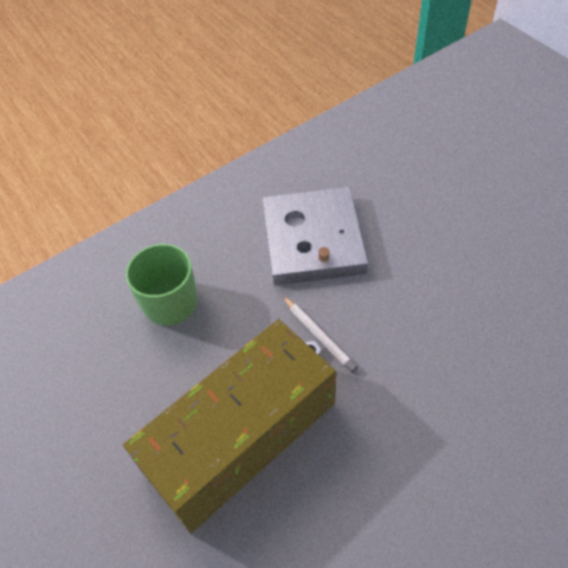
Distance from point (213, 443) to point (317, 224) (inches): 11.8
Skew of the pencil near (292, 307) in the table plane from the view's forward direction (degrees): 34
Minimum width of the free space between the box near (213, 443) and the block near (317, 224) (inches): 3.5
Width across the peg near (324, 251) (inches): 0.5
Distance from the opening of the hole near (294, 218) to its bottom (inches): 0.4
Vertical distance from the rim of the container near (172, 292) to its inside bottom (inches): 2.3
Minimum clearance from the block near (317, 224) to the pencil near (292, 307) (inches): 0.7
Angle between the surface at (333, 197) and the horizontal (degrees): 0
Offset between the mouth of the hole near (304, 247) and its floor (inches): 0.6
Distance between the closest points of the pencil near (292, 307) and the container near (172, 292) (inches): 3.7
